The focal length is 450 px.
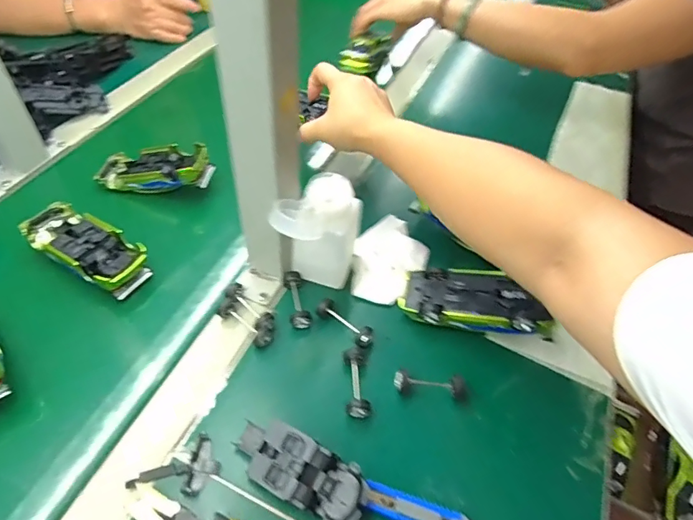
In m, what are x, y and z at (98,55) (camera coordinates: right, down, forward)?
(-0.351, -0.290, 0.620)

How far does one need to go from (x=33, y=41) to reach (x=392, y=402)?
0.827 metres

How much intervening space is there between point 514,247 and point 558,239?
3.2 centimetres

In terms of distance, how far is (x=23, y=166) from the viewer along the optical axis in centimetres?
50.4

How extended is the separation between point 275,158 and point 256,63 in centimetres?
7.3

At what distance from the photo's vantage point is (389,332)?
41.9cm

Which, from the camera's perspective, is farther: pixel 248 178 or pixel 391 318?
pixel 391 318

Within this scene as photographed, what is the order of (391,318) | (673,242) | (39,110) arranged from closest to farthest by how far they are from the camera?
(673,242) < (391,318) < (39,110)

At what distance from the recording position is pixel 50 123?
0.550 metres

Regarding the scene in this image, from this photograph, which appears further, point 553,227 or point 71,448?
point 71,448

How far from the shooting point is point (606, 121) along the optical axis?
665 millimetres

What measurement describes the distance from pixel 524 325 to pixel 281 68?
28.2 cm

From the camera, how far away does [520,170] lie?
1.081 ft

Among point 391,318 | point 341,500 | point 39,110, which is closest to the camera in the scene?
point 341,500

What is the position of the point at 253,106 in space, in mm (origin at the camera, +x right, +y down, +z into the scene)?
(-63, -102, 300)

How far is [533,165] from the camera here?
33.2cm

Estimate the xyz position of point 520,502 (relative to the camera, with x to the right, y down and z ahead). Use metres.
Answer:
(0.127, 0.177, 0.343)

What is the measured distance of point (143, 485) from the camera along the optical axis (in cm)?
30.7

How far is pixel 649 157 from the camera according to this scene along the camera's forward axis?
30.66 inches

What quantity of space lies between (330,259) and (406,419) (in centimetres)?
15.0

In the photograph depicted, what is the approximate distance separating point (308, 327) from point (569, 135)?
0.471 meters

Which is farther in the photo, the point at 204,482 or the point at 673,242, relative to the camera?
the point at 204,482

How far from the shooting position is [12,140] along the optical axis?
18.92 inches
